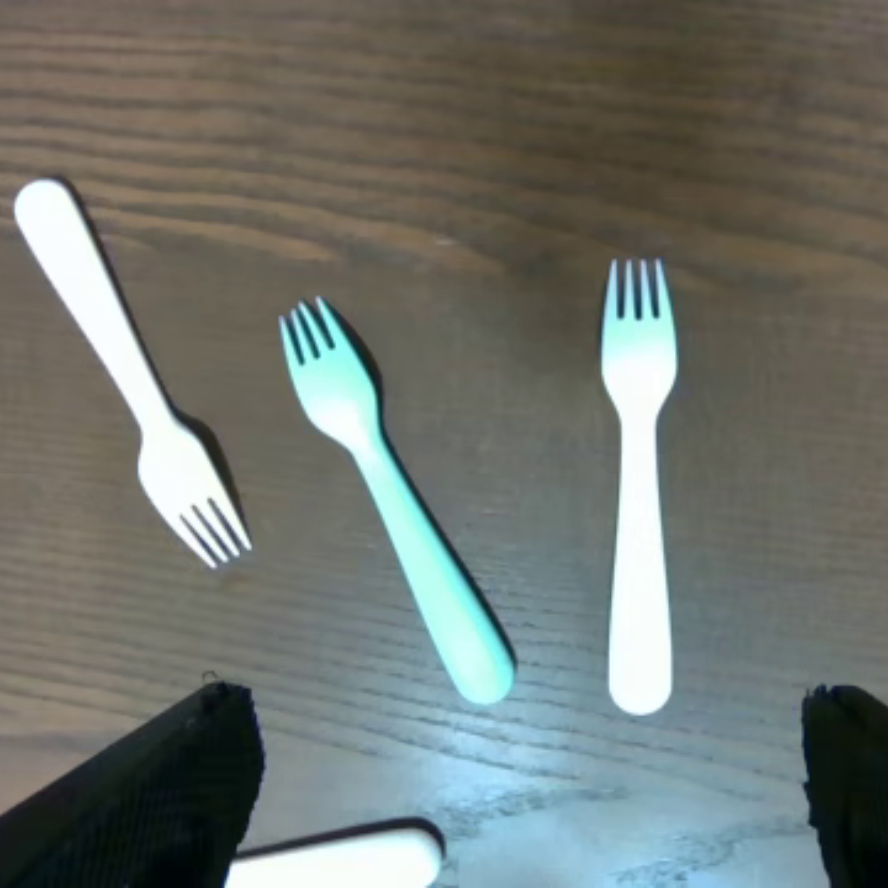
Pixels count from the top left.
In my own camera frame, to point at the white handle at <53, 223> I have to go up.
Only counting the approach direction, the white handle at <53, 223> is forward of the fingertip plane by 23.3 cm.
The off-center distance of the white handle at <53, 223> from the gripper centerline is 17.6 cm to the left.
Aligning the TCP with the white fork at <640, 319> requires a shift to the right.
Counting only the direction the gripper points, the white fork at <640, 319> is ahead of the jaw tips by 19.9 cm.
